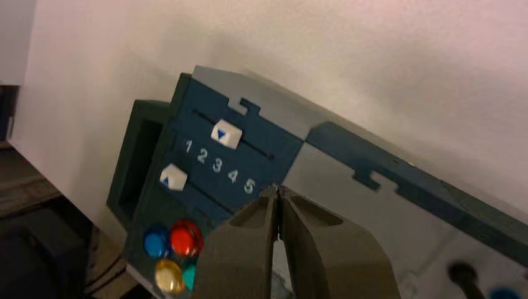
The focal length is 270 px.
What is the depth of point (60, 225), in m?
0.32
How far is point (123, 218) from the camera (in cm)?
26.6
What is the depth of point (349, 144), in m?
0.17
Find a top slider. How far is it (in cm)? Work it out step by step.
Position in the image: (226, 133)
Edge pixels: (214, 126), (238, 141)
Apparent size = sqrt((238 - 214)**2 + (141 - 126)**2) = 28 px
True size ~ 2.1 cm
Distance = focal length * true size / apparent size = 270 * 2.1 / 28 = 20.2 cm
